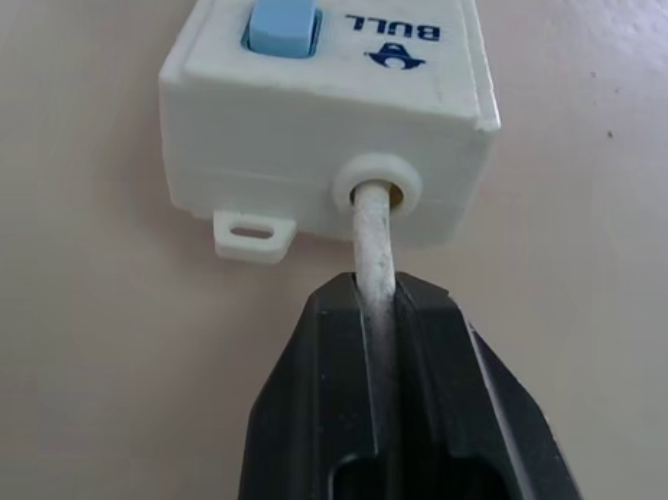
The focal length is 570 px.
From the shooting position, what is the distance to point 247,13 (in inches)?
4.51

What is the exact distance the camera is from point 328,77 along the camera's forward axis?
0.10 m

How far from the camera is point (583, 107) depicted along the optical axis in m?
0.20

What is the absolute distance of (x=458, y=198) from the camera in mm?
113

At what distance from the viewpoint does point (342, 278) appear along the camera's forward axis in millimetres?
98

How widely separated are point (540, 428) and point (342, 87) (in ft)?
0.22

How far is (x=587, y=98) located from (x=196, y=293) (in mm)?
156

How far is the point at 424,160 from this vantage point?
0.11 meters

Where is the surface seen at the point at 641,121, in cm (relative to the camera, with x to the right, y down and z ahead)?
(10.7, -4.5, 20.1)

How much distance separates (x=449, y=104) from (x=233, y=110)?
1.56 inches

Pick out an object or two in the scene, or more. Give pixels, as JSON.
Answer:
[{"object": "cord", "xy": [372, 229]}]

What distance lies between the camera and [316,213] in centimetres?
11.5

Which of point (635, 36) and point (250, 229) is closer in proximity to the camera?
point (250, 229)

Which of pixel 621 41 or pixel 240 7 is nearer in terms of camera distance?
pixel 240 7

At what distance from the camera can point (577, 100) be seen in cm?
20.1

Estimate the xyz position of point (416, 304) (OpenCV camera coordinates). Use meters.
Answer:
(0.012, 0.008, 0.083)

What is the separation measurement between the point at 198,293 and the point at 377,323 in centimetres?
5.2
